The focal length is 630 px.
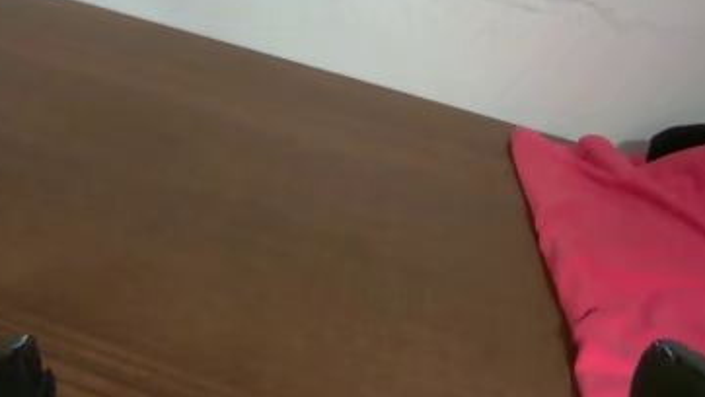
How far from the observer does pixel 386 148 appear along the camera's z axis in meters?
0.521

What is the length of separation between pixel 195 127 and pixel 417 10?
0.794 feet

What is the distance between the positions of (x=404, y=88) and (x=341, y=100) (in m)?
0.081

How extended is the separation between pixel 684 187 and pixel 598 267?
0.160 m

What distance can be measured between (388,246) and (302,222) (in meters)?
0.057

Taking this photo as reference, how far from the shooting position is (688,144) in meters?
0.566

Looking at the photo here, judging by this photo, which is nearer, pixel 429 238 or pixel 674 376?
pixel 674 376

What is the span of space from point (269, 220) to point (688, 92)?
16.80 inches

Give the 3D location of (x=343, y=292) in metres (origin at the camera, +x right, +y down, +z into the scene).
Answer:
(-0.005, 0.053, 0.368)

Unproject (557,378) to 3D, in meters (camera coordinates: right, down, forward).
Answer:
(0.111, 0.097, 0.354)

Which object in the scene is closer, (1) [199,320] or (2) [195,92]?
(1) [199,320]

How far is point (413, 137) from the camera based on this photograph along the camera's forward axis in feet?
1.802

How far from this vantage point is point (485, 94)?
2.023 feet

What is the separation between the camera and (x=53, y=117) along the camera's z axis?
44.0cm

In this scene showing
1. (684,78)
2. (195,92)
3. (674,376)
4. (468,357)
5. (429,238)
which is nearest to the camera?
(674,376)

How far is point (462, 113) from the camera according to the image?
61.4cm

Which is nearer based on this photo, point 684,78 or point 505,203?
point 505,203

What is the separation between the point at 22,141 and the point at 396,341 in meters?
0.273

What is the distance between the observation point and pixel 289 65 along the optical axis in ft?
2.004

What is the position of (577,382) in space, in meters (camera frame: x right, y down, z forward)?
(0.121, 0.098, 0.354)

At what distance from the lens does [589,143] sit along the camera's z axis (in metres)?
0.570

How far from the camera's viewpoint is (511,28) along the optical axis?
1.897ft

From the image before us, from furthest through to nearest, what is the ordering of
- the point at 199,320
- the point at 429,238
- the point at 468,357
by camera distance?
the point at 429,238 → the point at 468,357 → the point at 199,320
